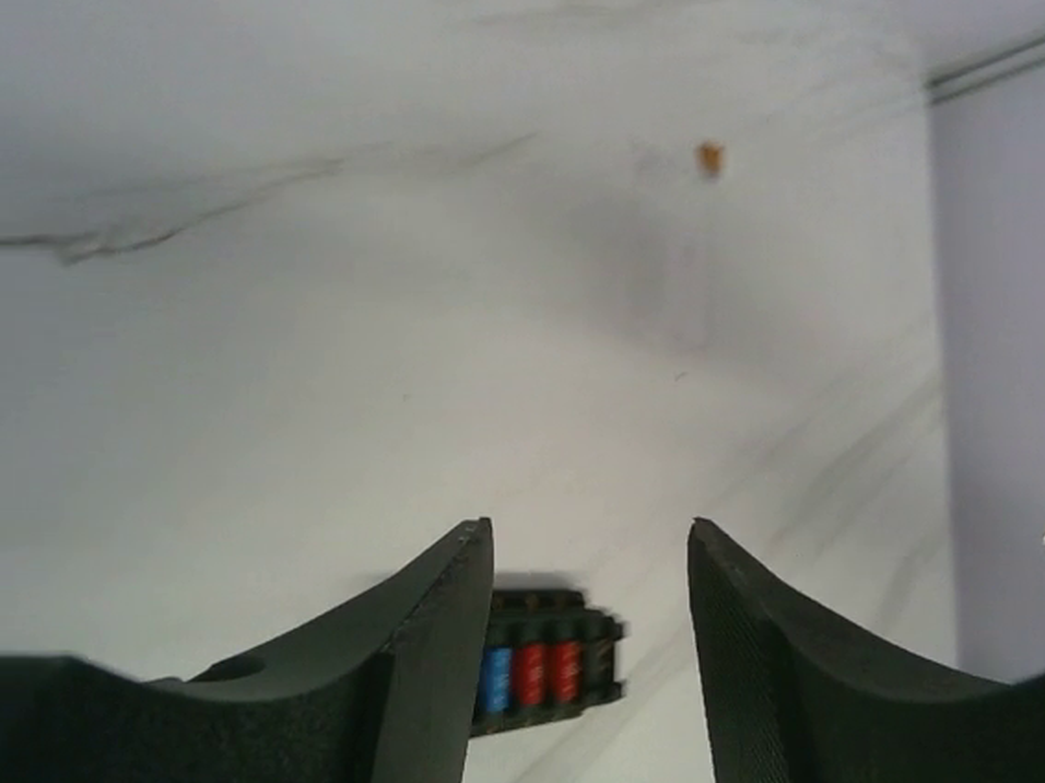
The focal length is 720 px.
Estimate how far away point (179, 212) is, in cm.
20.5
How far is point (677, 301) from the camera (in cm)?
38.3
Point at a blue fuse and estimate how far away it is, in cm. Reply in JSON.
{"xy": [498, 654], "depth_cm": 23.2}
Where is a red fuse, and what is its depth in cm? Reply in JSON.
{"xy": [563, 651], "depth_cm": 25.4}
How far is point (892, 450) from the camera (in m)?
0.598
